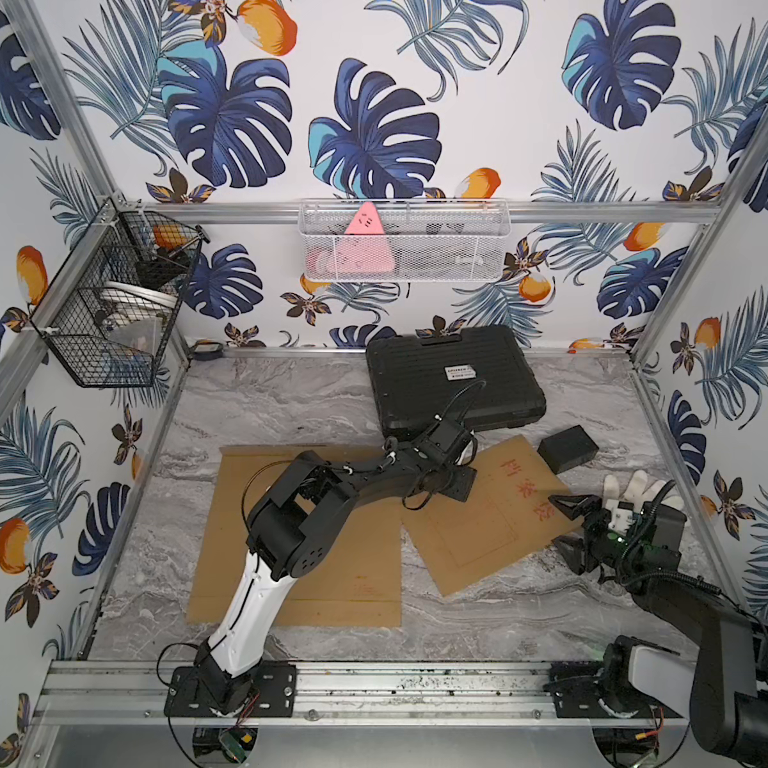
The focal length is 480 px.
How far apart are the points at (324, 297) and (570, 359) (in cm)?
64.5
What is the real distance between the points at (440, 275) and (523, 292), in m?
0.309
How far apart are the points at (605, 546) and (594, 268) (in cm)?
63.0
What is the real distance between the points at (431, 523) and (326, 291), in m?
0.590
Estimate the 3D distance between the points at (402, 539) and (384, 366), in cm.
39.8
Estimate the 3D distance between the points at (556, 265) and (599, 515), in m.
0.567
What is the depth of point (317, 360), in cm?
123.5
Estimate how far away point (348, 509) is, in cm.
54.6
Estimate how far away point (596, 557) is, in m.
0.800
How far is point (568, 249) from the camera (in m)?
1.045
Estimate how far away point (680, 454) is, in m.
1.112
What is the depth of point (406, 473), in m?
0.689
